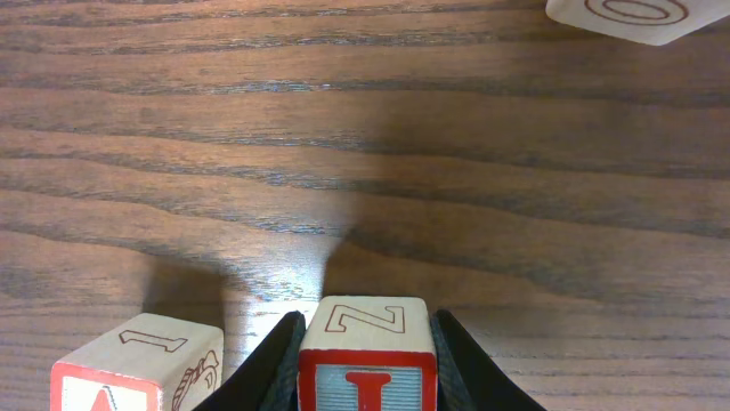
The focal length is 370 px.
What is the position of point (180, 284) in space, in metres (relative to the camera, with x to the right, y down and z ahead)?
(-0.057, 0.025, 0.116)

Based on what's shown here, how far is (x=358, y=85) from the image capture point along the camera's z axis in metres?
0.10

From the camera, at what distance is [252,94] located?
0.11 m

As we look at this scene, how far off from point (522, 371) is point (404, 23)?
102 millimetres

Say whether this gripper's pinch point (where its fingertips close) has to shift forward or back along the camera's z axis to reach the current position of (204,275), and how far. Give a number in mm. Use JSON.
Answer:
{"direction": "forward", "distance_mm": 19}

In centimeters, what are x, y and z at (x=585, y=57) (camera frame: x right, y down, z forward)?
(5.7, -3.7, 9.3)

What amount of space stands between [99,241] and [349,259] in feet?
0.27

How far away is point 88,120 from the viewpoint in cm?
11.4

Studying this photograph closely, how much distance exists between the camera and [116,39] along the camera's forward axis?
0.361ft

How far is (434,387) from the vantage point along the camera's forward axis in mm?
77

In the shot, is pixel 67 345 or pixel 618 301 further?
pixel 67 345

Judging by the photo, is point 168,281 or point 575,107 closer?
point 575,107

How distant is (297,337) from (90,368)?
2.03 inches

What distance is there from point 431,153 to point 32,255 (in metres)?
0.13

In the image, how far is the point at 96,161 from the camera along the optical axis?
11.5 centimetres

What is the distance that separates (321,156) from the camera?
4.15 inches

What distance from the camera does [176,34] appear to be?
4.23 inches

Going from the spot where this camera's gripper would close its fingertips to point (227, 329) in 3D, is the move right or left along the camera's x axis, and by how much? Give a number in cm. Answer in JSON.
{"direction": "left", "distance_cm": 4.2}

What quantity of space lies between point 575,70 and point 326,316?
89mm

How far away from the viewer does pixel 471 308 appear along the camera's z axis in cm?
10.4

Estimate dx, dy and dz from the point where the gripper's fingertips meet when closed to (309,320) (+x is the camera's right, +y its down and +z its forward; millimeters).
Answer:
(-15, 0, 16)

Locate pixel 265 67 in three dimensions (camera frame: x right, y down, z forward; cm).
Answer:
(-2.7, -3.9, 10.5)

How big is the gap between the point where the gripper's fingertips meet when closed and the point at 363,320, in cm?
0.7

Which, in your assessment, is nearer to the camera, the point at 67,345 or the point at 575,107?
the point at 575,107
